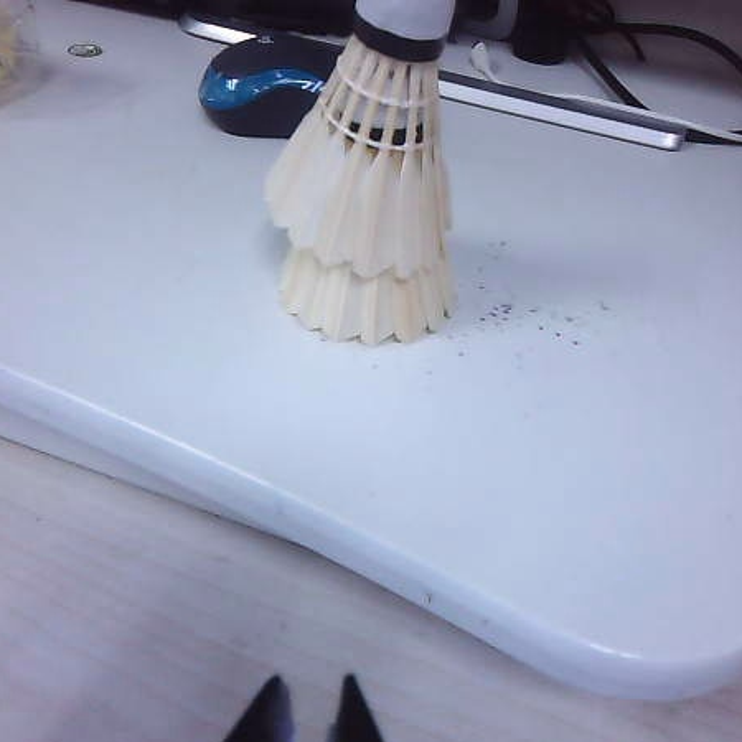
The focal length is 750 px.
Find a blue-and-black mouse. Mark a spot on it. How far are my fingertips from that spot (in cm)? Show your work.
Where the fingertips would meet: pixel (318, 685), depth ≈ 9.6 cm
Blue-and-black mouse: pixel (264, 81), depth ≈ 34.5 cm
Ahead = object depth - fingertip depth = 34.5 - 9.6 = 24.9 cm
Right of the fingertips ≈ -4.8 cm
Down from the fingertips ≈ -18.0 cm
Total distance = sqrt(ahead^2 + right^2 + down^2) = sqrt(24.9^2 + (-4.8)^2 + (-18.0)^2) = 31.1 cm
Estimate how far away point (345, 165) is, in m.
0.22
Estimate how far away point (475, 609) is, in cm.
18.3
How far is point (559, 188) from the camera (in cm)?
35.1
